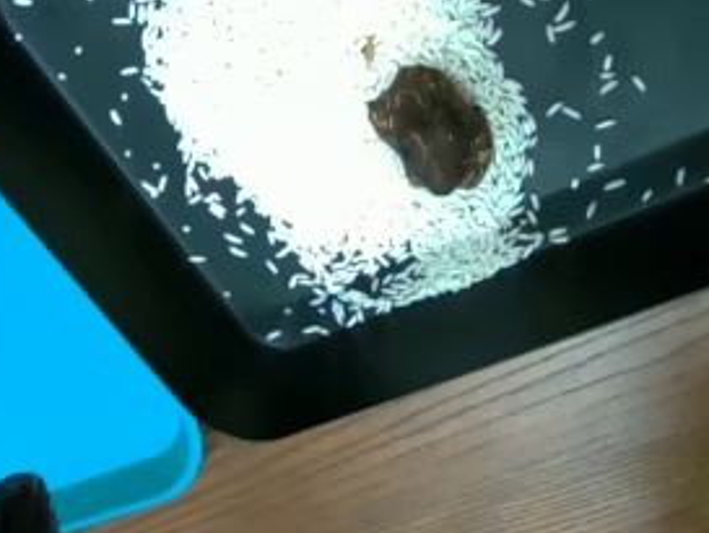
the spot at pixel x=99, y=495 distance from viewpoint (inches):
15.7
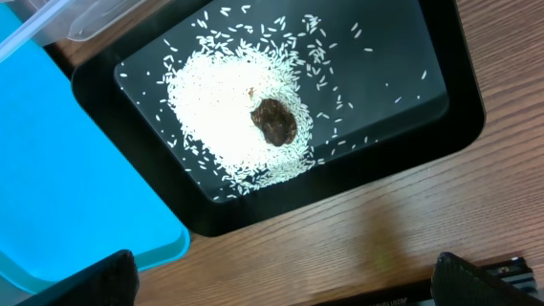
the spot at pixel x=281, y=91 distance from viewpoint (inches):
10.2
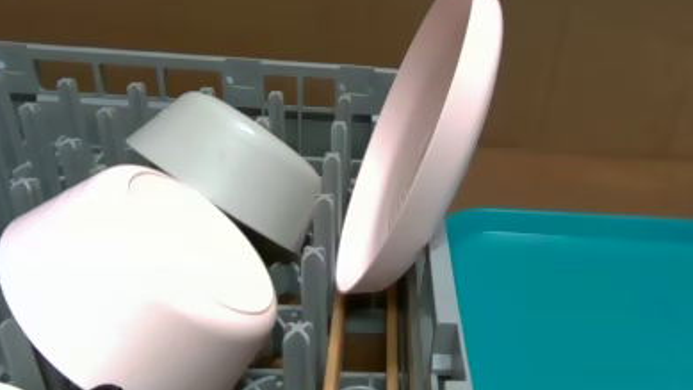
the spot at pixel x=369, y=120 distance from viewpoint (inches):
19.8
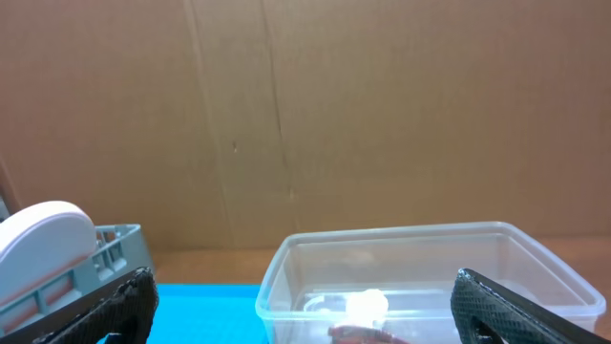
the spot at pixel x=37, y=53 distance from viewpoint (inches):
26.4
